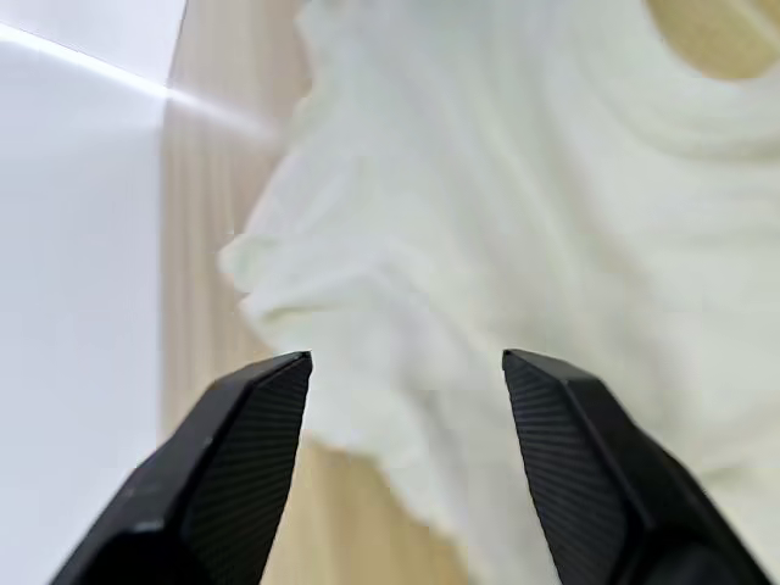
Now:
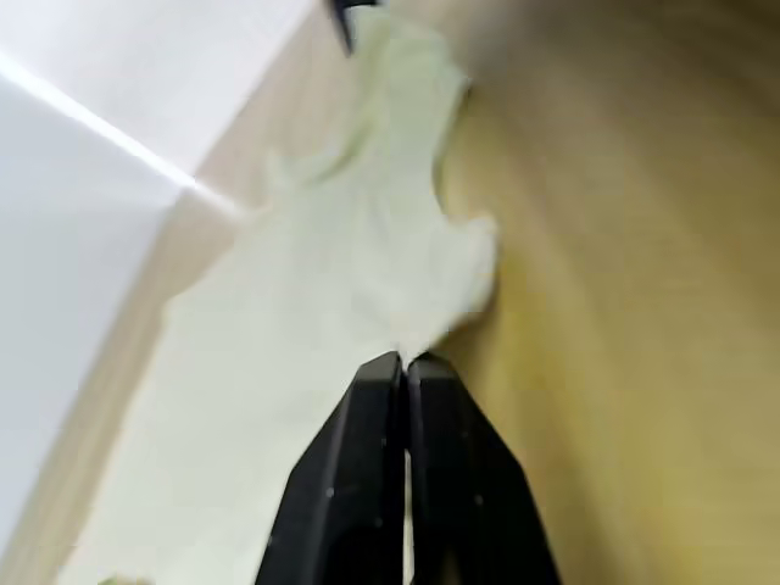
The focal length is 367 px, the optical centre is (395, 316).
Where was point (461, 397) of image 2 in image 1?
on the gripper
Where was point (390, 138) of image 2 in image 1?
out of view
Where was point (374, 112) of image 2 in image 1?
out of view
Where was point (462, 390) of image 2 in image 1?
on the gripper
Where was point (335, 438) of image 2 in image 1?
on the gripper
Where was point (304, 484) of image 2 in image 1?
on the gripper
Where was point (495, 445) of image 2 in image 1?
on the gripper
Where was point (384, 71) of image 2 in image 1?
out of view
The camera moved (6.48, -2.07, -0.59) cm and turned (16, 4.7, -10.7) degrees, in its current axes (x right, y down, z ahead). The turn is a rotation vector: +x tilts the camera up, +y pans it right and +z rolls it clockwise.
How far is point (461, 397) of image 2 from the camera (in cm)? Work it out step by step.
Match in image 1: it moves with the camera, so can't triangulate
Estimated depth ≈ 7.1 cm
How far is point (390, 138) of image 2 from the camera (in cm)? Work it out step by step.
Match in image 1: out of view, so can't triangulate
Estimated depth ≈ 22.3 cm
